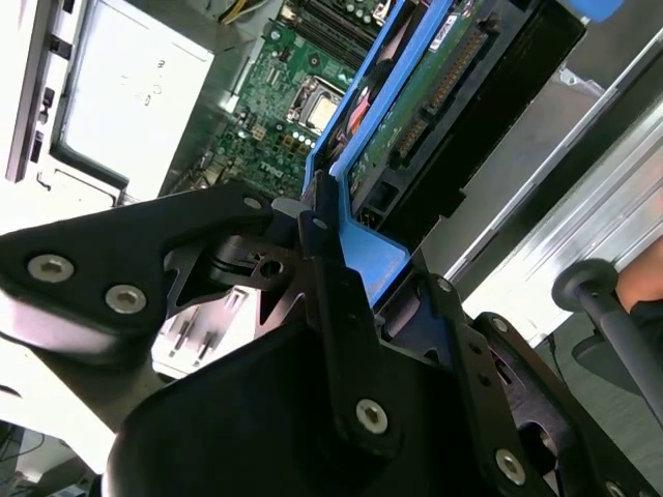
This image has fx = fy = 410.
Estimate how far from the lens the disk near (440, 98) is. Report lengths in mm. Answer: 121 mm
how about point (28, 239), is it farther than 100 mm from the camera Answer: no
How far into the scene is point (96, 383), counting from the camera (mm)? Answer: 64 mm
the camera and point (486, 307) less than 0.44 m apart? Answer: no
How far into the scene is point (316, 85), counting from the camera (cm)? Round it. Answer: 41 cm
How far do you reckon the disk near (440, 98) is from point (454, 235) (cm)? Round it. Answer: 27 cm
